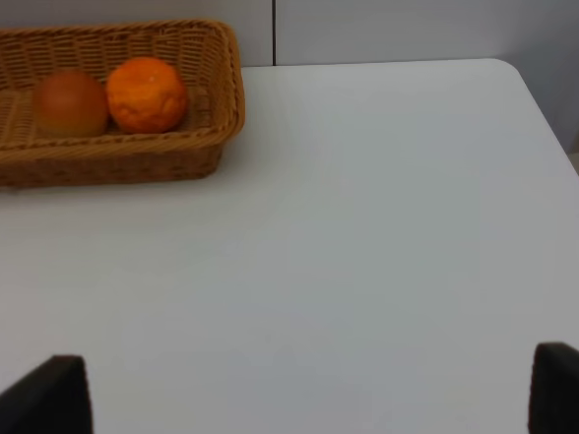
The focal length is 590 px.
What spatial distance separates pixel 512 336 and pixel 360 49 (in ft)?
1.166

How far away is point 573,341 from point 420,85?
31.4 cm

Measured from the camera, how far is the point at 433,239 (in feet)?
1.585

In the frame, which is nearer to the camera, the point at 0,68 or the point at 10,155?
the point at 10,155

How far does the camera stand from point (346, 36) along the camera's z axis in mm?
633

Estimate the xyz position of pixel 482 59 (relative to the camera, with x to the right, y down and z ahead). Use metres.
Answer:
(0.211, -0.173, 0.660)

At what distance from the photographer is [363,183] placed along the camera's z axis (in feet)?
1.734

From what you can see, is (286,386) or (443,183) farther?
(443,183)

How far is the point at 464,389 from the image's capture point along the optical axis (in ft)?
1.292

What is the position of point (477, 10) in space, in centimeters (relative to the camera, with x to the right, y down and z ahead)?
(19.2, -21.1, 61.7)

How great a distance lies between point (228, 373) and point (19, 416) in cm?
32.0

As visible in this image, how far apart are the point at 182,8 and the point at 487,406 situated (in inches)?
18.08

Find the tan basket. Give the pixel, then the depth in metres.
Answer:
(104, 155), 0.473 metres

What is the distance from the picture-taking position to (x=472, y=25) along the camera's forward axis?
2.065ft

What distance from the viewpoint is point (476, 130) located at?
57.7cm

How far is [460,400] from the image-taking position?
0.389 m

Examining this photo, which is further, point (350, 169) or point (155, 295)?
point (350, 169)

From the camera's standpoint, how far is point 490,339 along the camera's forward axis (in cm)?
42.0
